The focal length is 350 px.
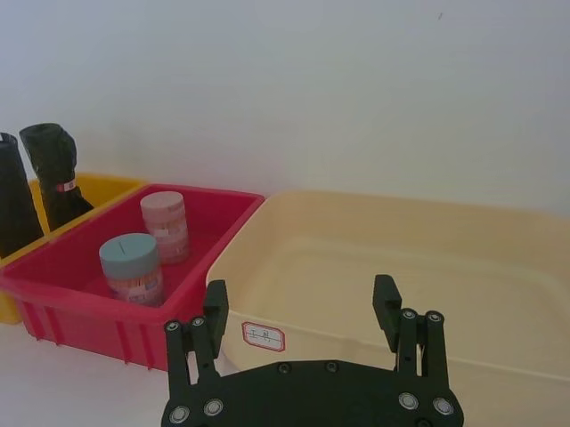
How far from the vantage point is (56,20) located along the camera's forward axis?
448 mm

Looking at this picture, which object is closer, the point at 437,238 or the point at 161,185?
the point at 437,238

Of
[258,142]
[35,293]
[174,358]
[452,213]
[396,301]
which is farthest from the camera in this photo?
[258,142]

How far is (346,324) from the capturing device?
1.145 feet

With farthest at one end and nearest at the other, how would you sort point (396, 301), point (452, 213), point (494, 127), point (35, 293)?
1. point (452, 213)
2. point (494, 127)
3. point (35, 293)
4. point (396, 301)

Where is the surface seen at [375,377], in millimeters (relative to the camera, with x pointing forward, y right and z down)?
(109, 28, 52)

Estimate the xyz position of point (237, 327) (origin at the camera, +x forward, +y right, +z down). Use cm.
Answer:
(24.0, -3.4, 7.9)

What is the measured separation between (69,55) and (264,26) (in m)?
0.277

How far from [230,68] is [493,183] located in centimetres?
33.9

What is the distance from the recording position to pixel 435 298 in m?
0.380

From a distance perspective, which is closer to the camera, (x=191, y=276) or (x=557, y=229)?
(x=191, y=276)

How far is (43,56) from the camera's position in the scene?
1.562 ft

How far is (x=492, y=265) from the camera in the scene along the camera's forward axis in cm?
42.4

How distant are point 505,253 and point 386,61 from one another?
0.882 ft

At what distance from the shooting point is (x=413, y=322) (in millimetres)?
145

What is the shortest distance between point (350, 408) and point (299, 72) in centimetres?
37.9

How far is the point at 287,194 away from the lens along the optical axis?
452mm

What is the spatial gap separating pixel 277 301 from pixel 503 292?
0.825 ft

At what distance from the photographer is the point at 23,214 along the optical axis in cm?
34.7

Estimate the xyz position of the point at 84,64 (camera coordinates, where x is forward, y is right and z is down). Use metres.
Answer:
(0.466, -0.272, -0.201)

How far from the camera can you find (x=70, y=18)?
44.3 cm

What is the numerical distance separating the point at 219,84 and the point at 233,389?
1.305 ft
